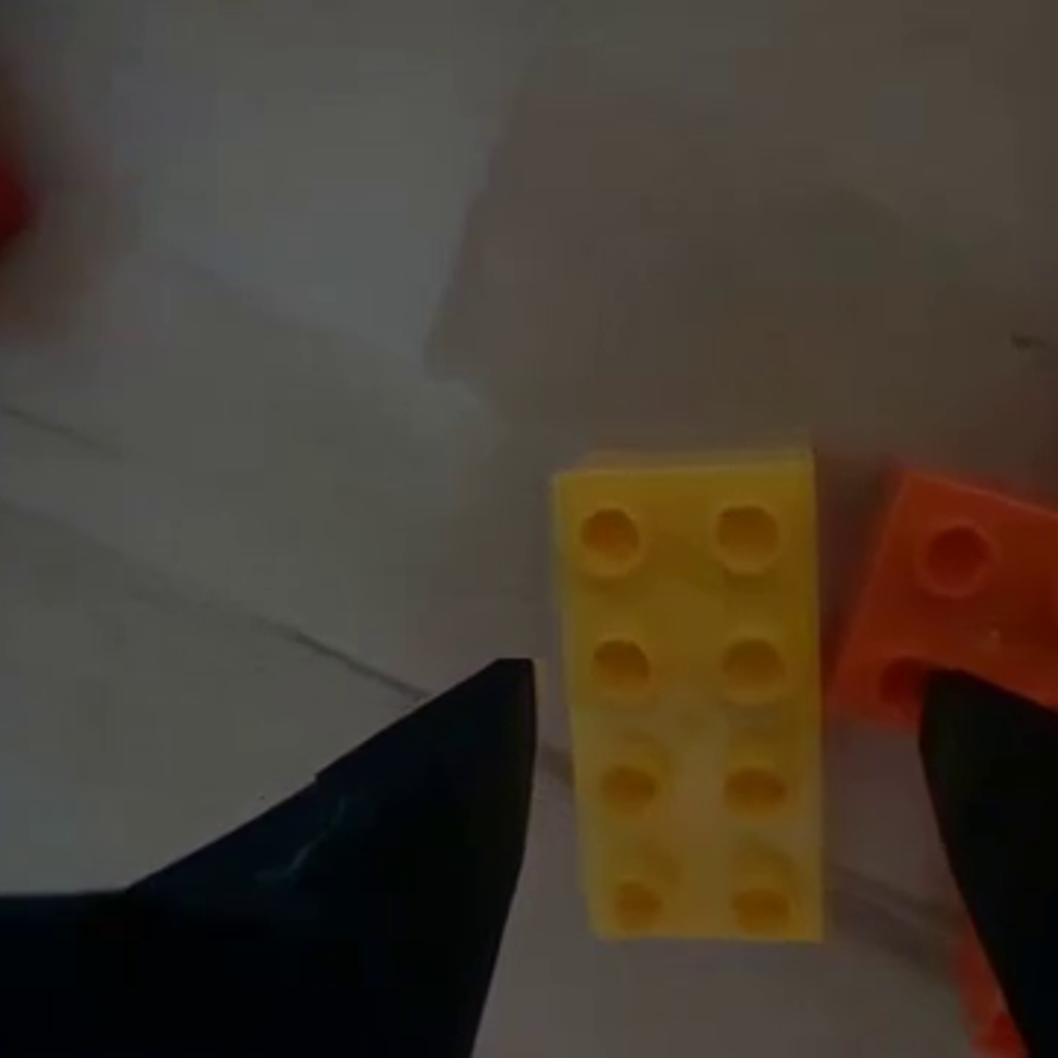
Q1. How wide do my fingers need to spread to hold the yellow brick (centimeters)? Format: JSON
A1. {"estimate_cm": 3.1}

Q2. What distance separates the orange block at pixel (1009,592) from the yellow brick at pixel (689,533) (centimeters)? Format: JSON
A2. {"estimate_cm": 3.8}

